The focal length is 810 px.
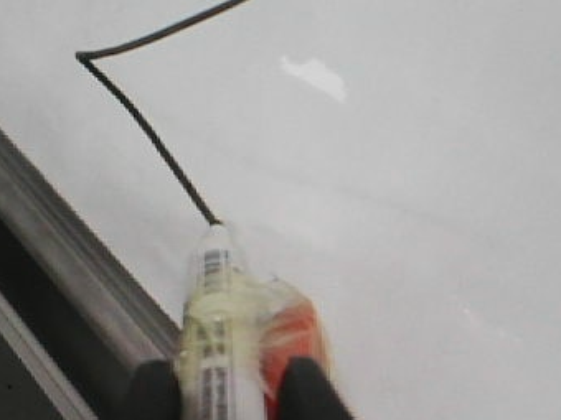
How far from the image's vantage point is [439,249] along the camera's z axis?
0.20m

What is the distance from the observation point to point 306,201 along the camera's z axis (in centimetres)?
21.6

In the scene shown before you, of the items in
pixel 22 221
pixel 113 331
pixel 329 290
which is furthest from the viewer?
pixel 22 221

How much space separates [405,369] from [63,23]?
152 mm

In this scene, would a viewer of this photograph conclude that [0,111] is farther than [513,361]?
Yes

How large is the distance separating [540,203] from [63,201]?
14.4 cm

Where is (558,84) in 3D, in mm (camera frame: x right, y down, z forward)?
(62, -28, 186)

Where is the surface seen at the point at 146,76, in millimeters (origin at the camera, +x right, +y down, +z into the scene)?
(-41, -40, 242)

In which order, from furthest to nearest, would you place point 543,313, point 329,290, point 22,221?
point 22,221
point 329,290
point 543,313

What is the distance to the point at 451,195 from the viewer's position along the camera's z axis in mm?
197

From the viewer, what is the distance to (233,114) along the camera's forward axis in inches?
8.96

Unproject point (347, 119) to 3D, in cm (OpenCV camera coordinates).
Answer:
(1.7, -2.4, 21.1)

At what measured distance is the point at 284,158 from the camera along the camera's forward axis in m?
0.22

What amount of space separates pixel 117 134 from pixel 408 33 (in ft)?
0.31

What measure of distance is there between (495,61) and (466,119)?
15mm

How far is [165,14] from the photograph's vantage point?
239 mm

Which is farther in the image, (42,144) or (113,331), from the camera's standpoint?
(42,144)

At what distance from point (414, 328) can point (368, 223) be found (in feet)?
0.09

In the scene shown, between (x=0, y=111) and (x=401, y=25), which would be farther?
(x=0, y=111)

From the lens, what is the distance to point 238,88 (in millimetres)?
227

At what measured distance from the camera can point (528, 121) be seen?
0.19 m

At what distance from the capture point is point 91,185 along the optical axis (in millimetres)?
250

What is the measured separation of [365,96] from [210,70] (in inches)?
1.93
